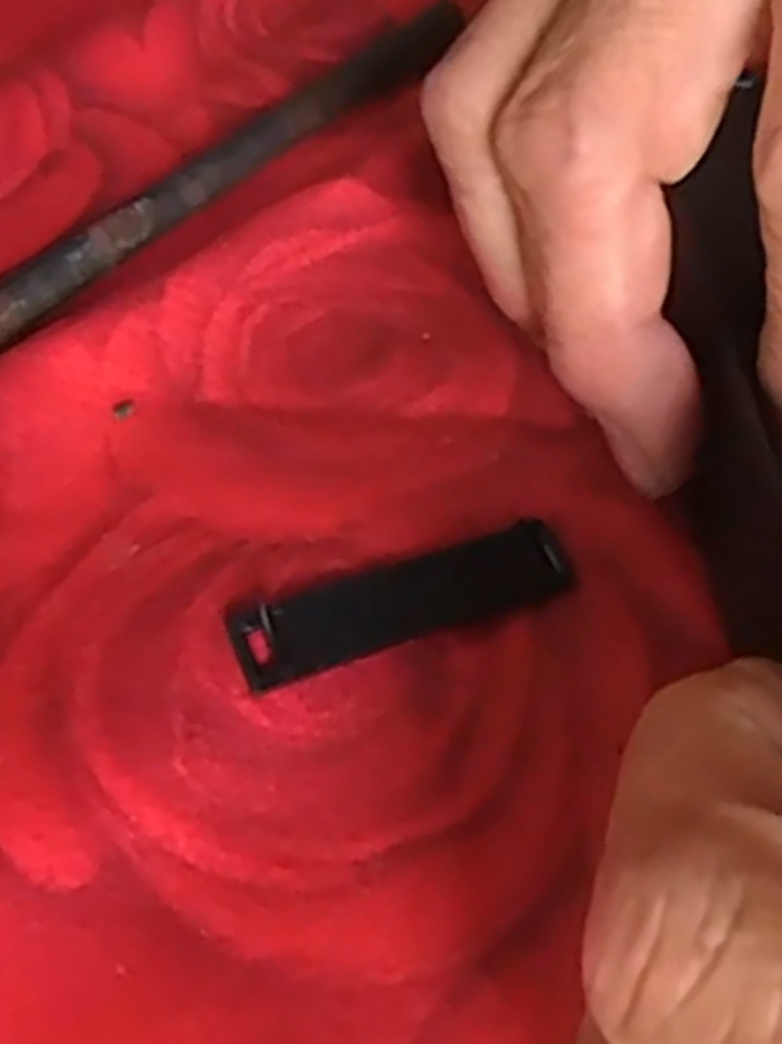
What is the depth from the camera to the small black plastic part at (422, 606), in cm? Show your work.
Edges: (235, 659), (569, 556)
Actual size across the view ≈ 4.6 cm
Apparent size = √((569 − 235)² + (659 − 556)²) = 350 px
Focal length ≈ 1160 px
Depth = focal length × actual size / apparent size = 1160 × 4.6 / 350 = 15.2 cm
